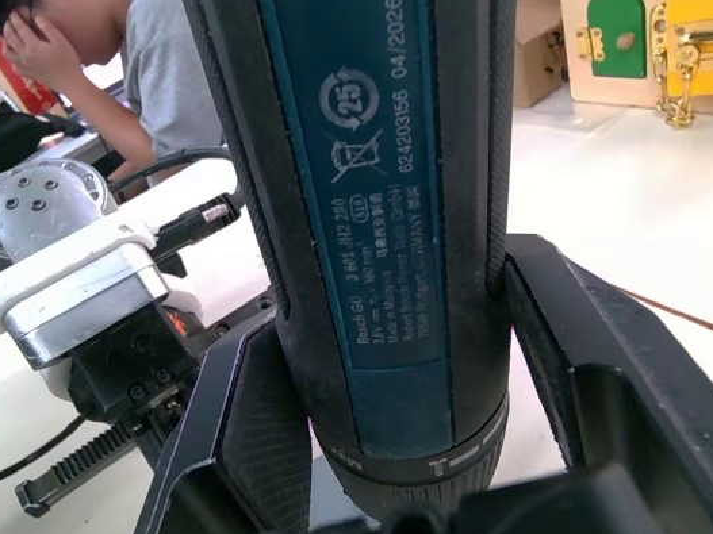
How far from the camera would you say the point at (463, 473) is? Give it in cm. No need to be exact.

9 centimetres

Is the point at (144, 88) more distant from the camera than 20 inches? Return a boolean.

true

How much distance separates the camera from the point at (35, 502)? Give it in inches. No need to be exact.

7 inches

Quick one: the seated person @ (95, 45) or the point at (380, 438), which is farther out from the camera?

the seated person @ (95, 45)

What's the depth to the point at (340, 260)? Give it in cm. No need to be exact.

6 centimetres

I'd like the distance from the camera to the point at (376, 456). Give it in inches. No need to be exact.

3 inches

